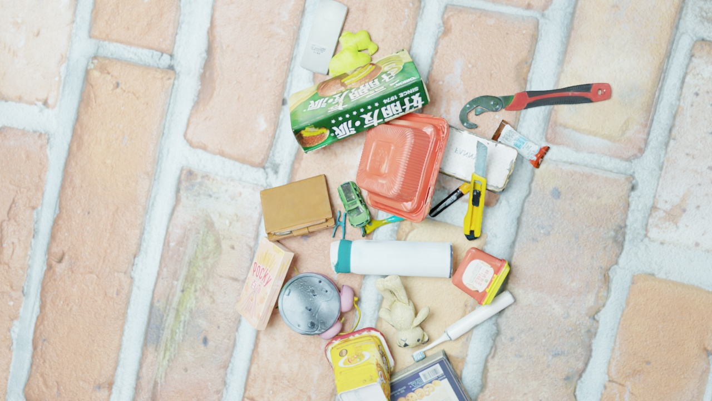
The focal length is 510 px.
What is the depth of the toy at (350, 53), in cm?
95.1
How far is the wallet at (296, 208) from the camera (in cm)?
96.3
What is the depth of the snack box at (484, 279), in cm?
92.9
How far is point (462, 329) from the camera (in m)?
0.95
